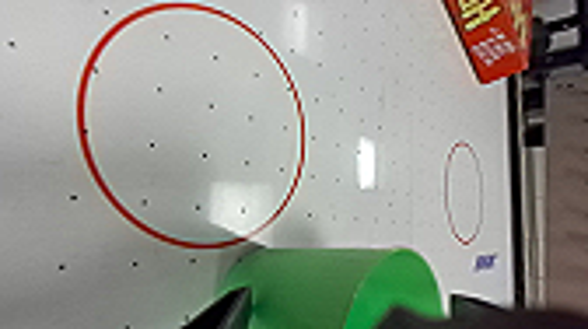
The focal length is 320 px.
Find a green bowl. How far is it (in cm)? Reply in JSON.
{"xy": [334, 285], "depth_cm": 12.5}
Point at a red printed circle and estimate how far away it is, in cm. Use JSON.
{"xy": [187, 124], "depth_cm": 15.1}
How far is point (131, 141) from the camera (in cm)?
13.4
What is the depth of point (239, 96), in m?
0.17
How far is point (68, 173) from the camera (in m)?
0.12
